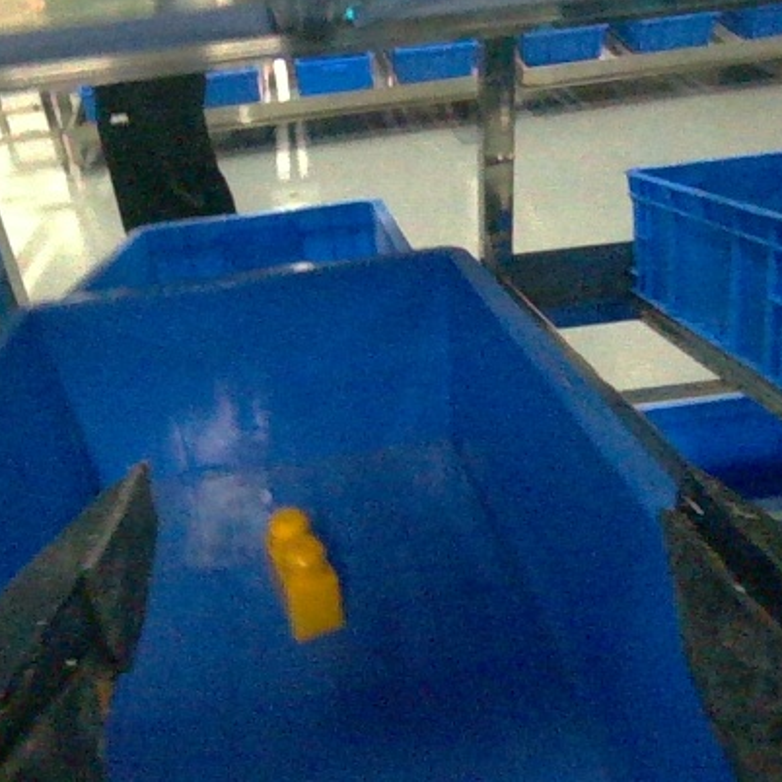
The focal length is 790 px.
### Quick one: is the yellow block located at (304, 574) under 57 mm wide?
yep

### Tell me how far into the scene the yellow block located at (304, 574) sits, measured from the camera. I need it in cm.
around 46.5 cm

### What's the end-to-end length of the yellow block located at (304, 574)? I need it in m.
around 0.080 m

